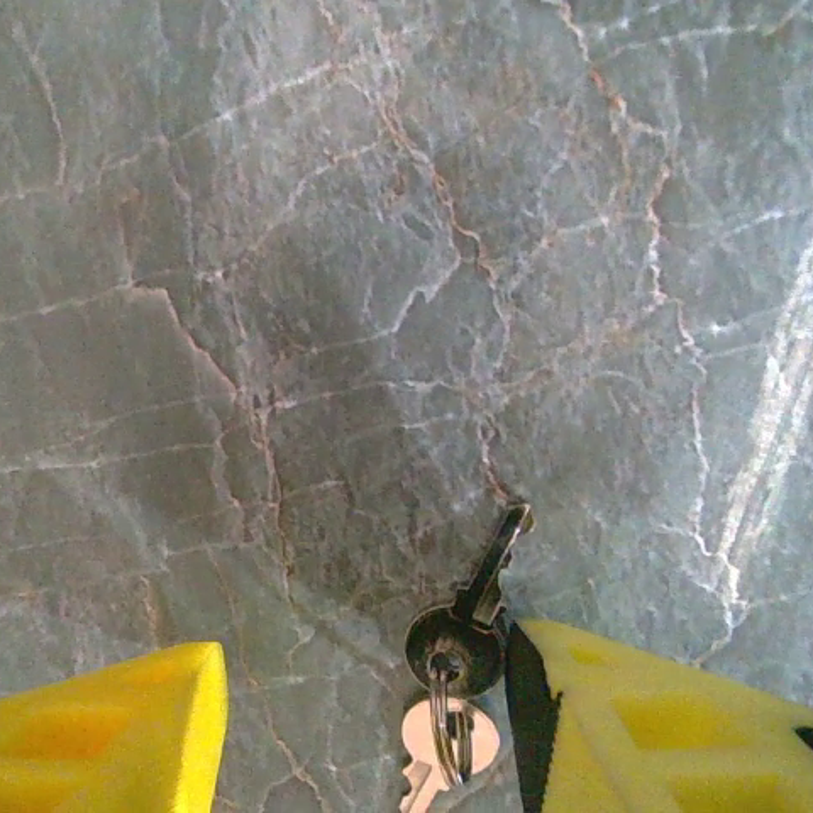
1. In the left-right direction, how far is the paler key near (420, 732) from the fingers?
9 mm to the right
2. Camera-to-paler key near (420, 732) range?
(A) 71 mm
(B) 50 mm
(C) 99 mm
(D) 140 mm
(C)
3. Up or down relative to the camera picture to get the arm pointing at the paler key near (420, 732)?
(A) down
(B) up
(A)
